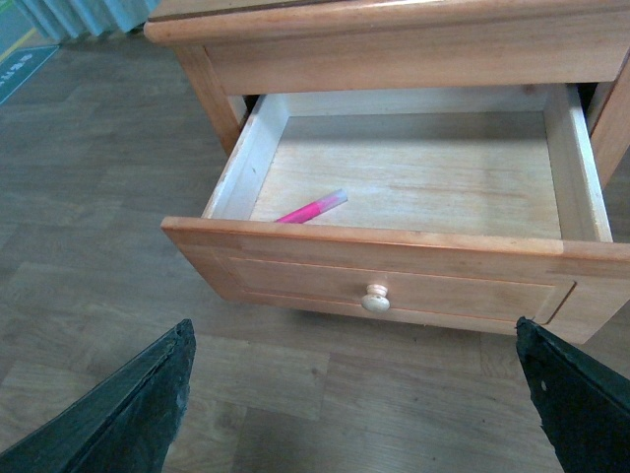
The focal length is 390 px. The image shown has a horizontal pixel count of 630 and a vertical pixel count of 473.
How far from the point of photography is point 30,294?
0.872 meters

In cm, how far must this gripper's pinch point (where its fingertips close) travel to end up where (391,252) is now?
19.6

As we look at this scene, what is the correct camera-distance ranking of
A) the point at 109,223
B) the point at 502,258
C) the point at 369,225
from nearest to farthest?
the point at 502,258
the point at 369,225
the point at 109,223

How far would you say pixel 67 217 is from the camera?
992 mm

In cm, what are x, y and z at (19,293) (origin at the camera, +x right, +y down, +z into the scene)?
(-67.3, 11.7, 88.0)

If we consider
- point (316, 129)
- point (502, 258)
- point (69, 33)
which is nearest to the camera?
point (502, 258)

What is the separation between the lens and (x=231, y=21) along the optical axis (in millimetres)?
346

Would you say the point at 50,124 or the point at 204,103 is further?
the point at 50,124

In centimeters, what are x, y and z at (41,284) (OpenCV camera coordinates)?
(-62.2, 9.7, 88.1)

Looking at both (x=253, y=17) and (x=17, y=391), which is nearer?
(x=253, y=17)

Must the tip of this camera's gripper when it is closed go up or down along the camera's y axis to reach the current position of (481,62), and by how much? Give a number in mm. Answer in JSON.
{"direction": "up", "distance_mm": 178}

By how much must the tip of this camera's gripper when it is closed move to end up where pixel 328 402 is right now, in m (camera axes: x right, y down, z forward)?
(0.012, 0.229, 0.512)

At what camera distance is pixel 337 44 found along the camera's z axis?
35.1 centimetres

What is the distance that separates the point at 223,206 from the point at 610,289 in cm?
33.5

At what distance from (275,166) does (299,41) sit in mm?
175

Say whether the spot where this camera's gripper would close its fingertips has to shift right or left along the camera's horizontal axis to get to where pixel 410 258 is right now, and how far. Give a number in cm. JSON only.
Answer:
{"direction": "right", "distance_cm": 6.3}

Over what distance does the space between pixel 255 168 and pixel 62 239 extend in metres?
0.735

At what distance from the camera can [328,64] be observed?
0.370 m

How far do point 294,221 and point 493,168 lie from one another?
0.749 feet

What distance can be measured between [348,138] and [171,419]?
18.14 inches

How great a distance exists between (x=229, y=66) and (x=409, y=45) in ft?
0.589

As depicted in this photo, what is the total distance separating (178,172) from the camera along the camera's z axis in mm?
1001

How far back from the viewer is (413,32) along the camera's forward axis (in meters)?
0.327

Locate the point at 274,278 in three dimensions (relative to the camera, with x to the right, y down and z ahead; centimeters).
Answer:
(-3.9, 3.5, 37.0)

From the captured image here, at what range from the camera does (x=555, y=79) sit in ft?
1.099

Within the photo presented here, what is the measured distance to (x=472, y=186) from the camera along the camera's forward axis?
427mm
